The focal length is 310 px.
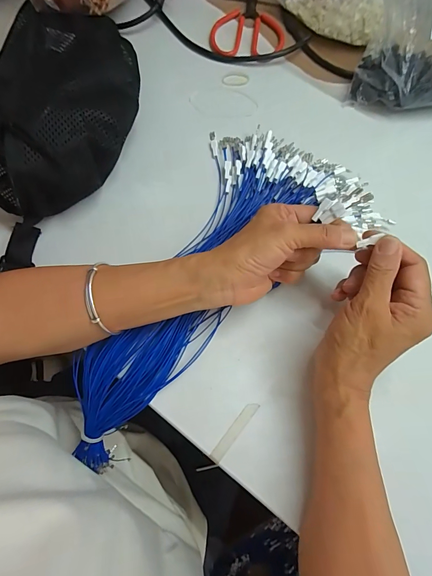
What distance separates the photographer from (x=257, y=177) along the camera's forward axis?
33.7cm

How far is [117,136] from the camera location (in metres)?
0.321

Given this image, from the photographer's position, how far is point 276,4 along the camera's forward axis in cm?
42.4

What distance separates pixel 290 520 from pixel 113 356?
208mm

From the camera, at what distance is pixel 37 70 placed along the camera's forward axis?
323 mm

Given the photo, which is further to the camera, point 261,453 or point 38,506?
point 261,453

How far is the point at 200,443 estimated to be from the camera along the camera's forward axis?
284 millimetres

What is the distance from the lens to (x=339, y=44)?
0.399 meters

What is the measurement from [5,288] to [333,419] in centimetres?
28.6

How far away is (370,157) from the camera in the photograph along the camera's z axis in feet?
1.184

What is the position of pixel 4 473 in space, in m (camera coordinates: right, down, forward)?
(-0.146, 0.127, 0.217)

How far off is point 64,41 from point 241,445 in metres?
0.453

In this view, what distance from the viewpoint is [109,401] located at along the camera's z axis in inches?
11.55

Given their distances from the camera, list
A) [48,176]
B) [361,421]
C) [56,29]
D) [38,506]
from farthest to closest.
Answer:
[56,29] > [48,176] > [361,421] > [38,506]

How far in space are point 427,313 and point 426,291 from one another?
0.016 m

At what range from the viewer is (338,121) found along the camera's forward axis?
1.229ft

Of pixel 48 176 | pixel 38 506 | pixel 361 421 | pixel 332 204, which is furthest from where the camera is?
pixel 48 176

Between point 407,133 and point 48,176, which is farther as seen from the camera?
point 407,133

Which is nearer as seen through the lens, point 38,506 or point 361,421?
point 38,506

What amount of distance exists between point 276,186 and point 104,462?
0.336m

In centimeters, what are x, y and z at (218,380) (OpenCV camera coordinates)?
(0.3, 8.7, 29.7)

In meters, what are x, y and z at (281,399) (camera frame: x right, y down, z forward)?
(0.060, 0.102, 0.289)

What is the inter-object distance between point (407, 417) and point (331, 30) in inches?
17.78
